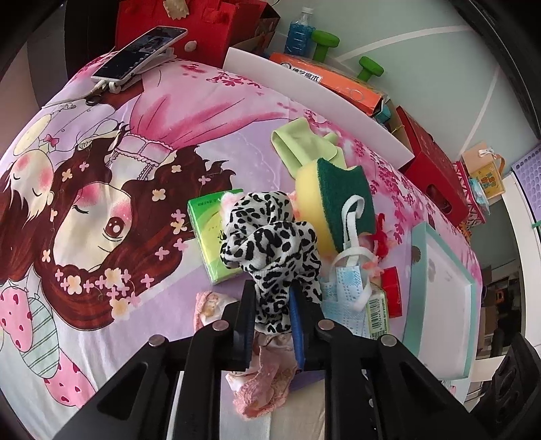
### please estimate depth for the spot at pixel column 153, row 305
12 centimetres

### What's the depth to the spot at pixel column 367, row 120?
30 centimetres

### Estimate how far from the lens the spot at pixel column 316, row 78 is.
29 centimetres

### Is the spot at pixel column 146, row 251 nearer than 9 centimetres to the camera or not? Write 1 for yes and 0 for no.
0

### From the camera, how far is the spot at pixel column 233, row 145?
20 centimetres

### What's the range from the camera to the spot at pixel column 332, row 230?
14 centimetres

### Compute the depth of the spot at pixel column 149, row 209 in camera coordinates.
15 centimetres

